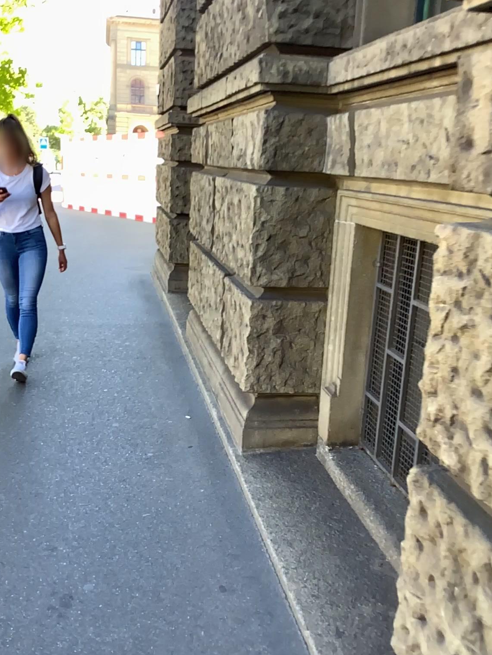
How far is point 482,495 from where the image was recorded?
3.91ft

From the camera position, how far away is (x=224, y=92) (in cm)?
342

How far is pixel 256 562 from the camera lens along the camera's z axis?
8.04 ft

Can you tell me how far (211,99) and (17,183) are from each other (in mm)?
1401

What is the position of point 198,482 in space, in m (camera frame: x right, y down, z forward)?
(-0.21, 0.69, 3.03)

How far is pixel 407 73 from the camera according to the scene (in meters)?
2.20

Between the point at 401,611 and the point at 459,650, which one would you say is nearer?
the point at 459,650

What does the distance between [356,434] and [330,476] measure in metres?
0.26

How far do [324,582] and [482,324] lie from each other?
139 cm

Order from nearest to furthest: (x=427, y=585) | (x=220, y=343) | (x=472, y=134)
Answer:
(x=472, y=134)
(x=427, y=585)
(x=220, y=343)

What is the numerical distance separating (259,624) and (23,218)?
307 centimetres

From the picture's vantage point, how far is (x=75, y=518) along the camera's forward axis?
2.71 metres

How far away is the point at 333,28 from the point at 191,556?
2.16m

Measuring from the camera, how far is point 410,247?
8.61ft

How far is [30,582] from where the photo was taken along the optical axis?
90.3 inches

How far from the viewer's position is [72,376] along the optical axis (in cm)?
444

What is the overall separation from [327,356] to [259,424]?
475 millimetres

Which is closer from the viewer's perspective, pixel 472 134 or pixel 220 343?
pixel 472 134

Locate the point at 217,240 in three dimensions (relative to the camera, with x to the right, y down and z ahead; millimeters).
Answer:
(-152, -464, 3663)

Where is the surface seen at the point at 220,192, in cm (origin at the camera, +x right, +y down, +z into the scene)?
(-13, -71, 359)

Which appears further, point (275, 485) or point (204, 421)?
point (204, 421)

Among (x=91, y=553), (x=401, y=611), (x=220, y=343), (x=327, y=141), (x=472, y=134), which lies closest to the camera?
(x=472, y=134)

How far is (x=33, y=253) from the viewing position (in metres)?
4.34
